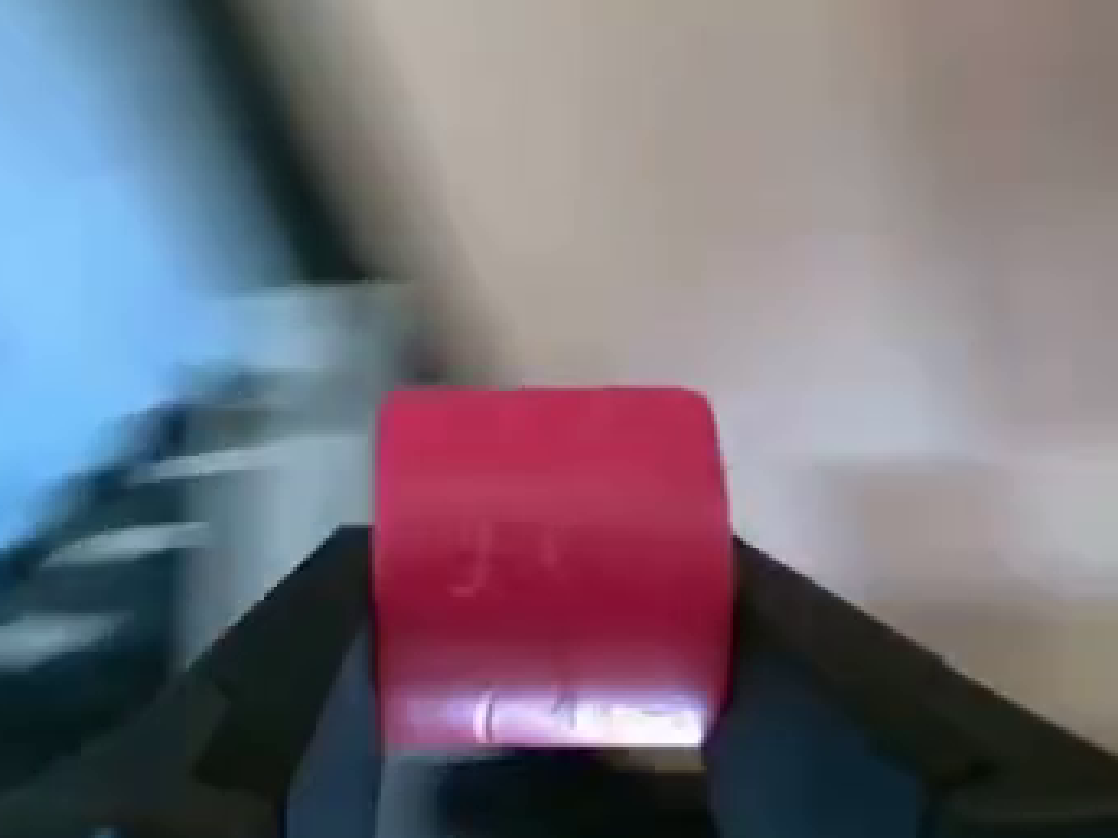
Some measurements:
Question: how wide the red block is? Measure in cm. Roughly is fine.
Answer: Best guess: 3cm.

